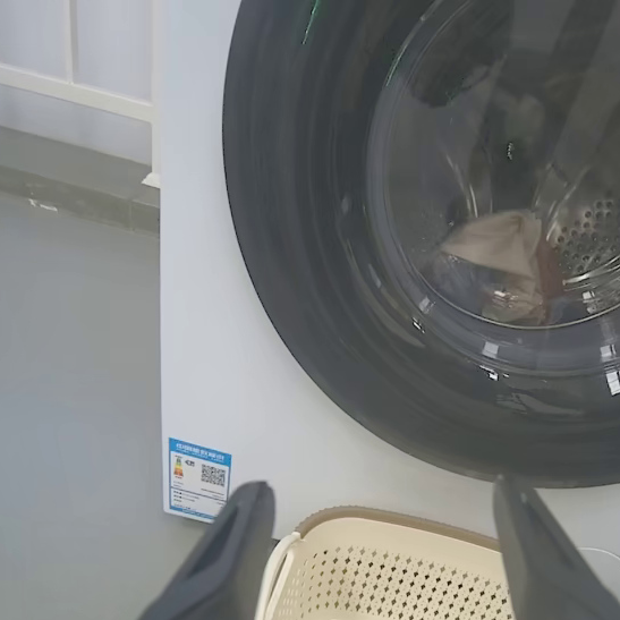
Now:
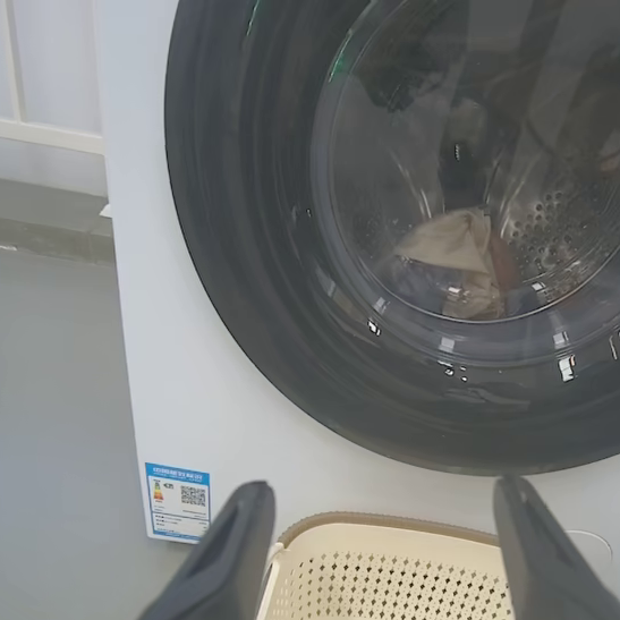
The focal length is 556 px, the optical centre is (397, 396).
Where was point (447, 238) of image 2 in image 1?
[494, 238]
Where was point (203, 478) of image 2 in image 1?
[225, 459]
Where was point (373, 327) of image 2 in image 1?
[417, 325]
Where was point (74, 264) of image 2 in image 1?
[112, 230]
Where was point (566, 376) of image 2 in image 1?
[613, 390]
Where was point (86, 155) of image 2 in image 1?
[134, 122]
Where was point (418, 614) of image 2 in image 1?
[427, 617]
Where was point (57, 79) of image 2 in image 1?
[111, 44]
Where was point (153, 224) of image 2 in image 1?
[201, 200]
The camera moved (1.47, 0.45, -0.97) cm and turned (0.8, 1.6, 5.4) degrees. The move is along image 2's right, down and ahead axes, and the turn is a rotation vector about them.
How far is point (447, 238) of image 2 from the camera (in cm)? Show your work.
In image 1: (494, 238)
Lens distortion: small
Without the rotation = (494, 238) rotated by (-0.8, -1.6, -5.4) degrees = (463, 239)
Disparity in x = 463 − 447 = 16 px
Pixels from centre = 463 − 397 = 66 px
Depth = (focal length × move right − pixels from centre × move ahead) / disparity = (556 × 1.47 − 66 × (-0.97)) / 16 = (817.32 − (-64.02)) / 16 = 881.34 / 16 = 55.1 cm
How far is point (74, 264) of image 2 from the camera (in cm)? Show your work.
In image 1: (112, 230)
Lens distortion: small
Without the rotation = (112, 230) rotated by (-0.8, -1.6, -5.4) degrees = (79, 265)
Disparity in x = 79 − 74 = 5 px, too small to triangulate
Estimated depth ≈ 109.8 cm
